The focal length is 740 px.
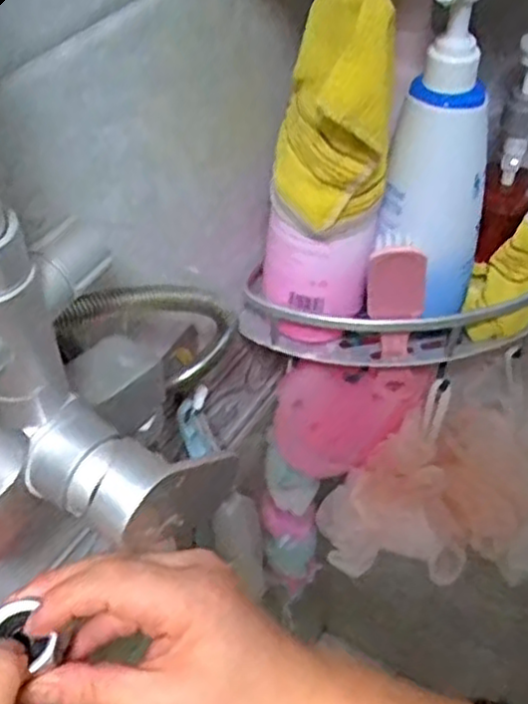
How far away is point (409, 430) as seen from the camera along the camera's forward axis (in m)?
0.532

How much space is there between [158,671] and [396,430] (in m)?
0.274

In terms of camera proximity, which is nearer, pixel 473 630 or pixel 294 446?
pixel 294 446

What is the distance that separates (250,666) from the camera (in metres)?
0.321

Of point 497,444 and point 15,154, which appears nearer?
point 15,154

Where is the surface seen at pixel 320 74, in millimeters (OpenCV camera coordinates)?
(29, -142, 377)

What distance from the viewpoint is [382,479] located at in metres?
0.518

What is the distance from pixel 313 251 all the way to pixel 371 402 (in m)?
0.139

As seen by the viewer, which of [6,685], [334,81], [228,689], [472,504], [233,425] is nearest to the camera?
[6,685]

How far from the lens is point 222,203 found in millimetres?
462

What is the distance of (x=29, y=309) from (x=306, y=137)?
20.1cm

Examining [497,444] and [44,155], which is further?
[497,444]

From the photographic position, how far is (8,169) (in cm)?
31.1

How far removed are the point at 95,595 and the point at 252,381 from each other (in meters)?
0.324

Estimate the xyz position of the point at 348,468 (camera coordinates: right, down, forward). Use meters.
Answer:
(0.064, 0.089, 0.561)

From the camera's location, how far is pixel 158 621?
12.17 inches

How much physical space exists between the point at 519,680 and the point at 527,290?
765 mm

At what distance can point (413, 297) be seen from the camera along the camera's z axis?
45.6 cm

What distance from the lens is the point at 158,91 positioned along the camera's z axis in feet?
1.215

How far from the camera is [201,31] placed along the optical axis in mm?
381

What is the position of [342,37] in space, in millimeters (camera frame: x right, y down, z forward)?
(38, -152, 355)

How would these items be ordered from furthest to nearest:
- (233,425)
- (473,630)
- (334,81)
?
(473,630)
(233,425)
(334,81)

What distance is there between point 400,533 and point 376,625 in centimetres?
67.8
